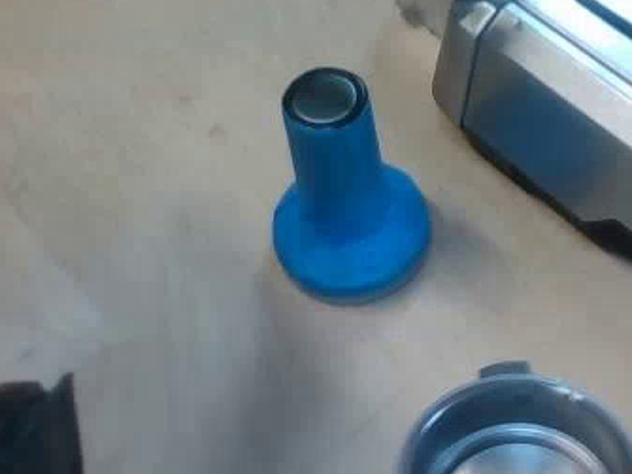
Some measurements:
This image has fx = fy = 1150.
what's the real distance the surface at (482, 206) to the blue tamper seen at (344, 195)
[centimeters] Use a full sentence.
The estimated distance from the blue tamper seen at (344, 195) to the surface at (482, 206) is 6.1 centimeters.
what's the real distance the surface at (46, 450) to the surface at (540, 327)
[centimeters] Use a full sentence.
The estimated distance from the surface at (540, 327) to the surface at (46, 450) is 26.0 centimeters.
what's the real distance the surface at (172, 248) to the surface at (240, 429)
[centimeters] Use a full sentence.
The estimated distance from the surface at (240, 429) to the surface at (172, 248) is 7.3 centimeters.
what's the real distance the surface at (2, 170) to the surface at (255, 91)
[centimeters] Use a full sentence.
The estimated distance from the surface at (255, 91) to the surface at (2, 170) is 9.5 centimeters.
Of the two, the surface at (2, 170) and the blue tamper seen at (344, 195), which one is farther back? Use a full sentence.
Of the two, the surface at (2, 170) and the blue tamper seen at (344, 195), the farther is the surface at (2, 170).
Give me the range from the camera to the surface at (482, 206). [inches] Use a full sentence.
Looking through the camera, the surface at (482, 206) is about 14.8 inches away.
